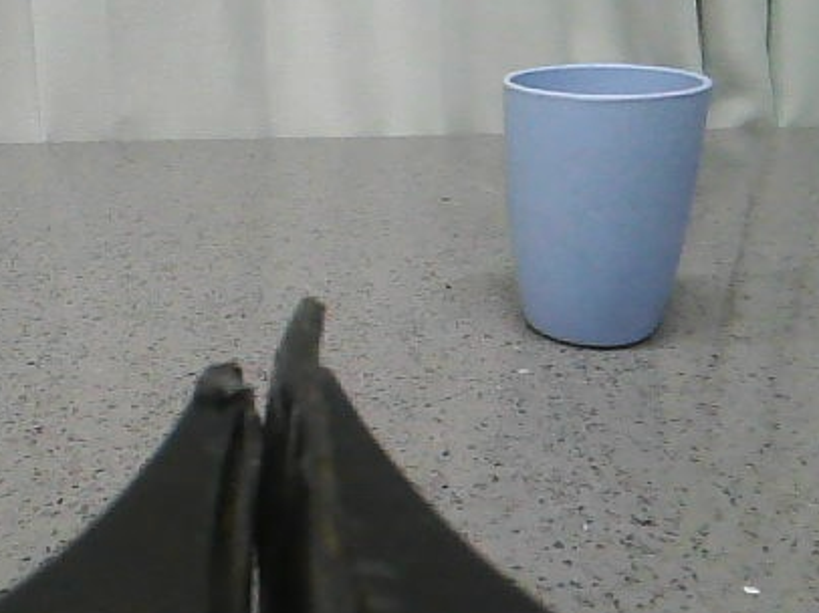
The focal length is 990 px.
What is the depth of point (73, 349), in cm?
41.9
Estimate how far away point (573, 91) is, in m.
0.432
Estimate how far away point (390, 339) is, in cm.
41.9
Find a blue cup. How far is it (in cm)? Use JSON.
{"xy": [604, 200], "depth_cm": 37.4}
